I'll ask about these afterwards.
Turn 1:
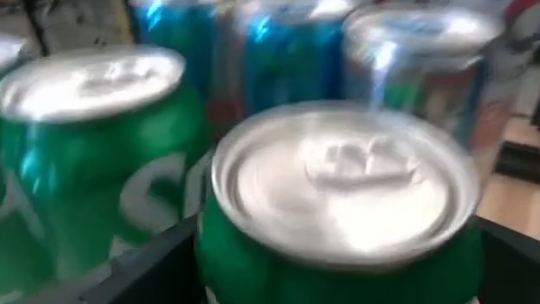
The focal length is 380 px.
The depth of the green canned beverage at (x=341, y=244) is 6.3 cm.
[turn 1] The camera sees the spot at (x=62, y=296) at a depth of 6.3 cm.
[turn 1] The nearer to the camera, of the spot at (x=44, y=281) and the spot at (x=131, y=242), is the spot at (x=131, y=242).
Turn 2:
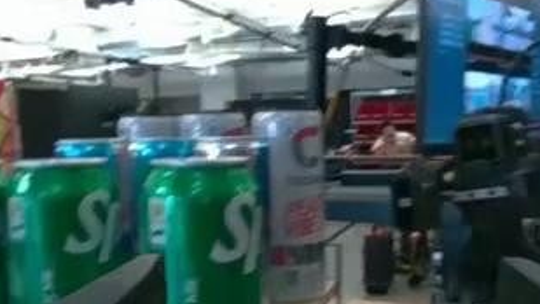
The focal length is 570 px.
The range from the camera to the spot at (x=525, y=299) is 9.4 cm.
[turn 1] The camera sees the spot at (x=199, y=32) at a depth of 17.6 cm.
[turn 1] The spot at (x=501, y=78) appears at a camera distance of 18.0 cm.
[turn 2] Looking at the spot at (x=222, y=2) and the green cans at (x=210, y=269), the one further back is the spot at (x=222, y=2).
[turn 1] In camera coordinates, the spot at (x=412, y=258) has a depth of 6.1 cm.
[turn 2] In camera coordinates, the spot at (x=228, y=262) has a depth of 28.7 cm.
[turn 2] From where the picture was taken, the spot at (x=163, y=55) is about 497.2 cm away.
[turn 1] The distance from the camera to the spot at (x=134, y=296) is 6.7 cm.
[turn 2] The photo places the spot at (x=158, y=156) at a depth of 38.2 cm.
